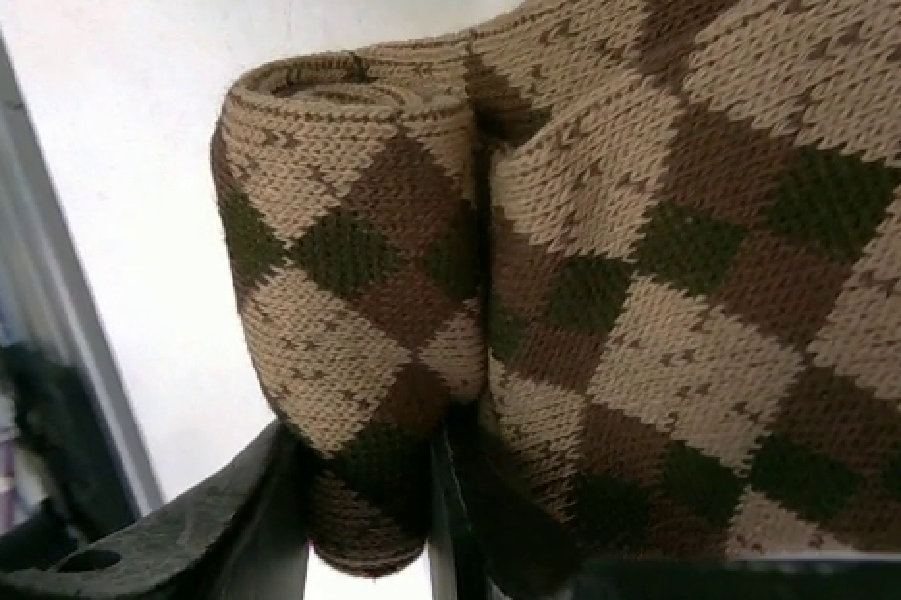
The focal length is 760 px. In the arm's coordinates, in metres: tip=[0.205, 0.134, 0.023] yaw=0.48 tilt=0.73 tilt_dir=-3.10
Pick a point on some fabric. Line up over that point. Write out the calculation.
Fabric: at (668, 215)
Going straight down, the gripper lands at: (423, 383)
Gap right in the image ≈ 0.048 m
Gap up in the image ≈ 0.058 m
Image right, in the arm's axes = (cos(yaw), sin(yaw)) = (cos(0.48), sin(0.48)) = (0.887, 0.462)
Image up, in the arm's axes = (-sin(yaw), cos(yaw)) = (-0.462, 0.887)
Move = gap right × image right + gap up × image up = 0.048 × (0.887, 0.462) + 0.058 × (-0.462, 0.887) = (0.016, 0.074) m
Target = tip + move = (0.205, 0.134) + (0.016, 0.074) = (0.221, 0.208) m
Length of the move = √(0.016² + 0.074²) = 0.076 m
Lined up already (within 0.02 m)? 0.076 ≥ 0.02, so no
